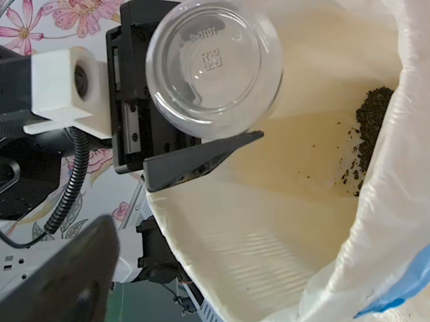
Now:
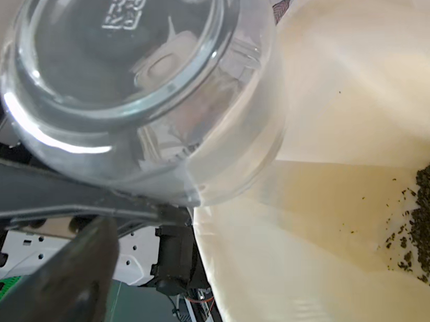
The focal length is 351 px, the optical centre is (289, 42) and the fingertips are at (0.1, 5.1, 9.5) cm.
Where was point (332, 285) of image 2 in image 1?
[284, 218]
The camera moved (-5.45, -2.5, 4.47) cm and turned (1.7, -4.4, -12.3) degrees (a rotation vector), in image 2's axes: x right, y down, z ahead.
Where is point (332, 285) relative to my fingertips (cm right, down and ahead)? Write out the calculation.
Same point in image 1: (284, 218)
Lens distortion: small
Without the rotation = (284, 218) rotated by (-1.7, 4.4, 12.3) degrees = (272, 228)
Parallax in x = 272 - 332 = -60 px
Pixels from centre = 272 - 289 = -17 px
Depth = (focal length * move right - pixels from centre * move ahead) / parallax = (351 * (-5.45) - (-17) * 4.47) / (-60) = (-1912.95 - (-75.99)) / (-60) = -1836.96 / (-60) = 30.6 cm
Right of the camera: about 3.8 cm
Down from the camera: about 19.9 cm
Offset = (right, down, depth) - fingertips = (3.8, 19.9, 30.6) - (0.1, 5.1, 9.5) = (3.7, 14.8, 21.1) cm
Would the fingertips close on that exact spot? no
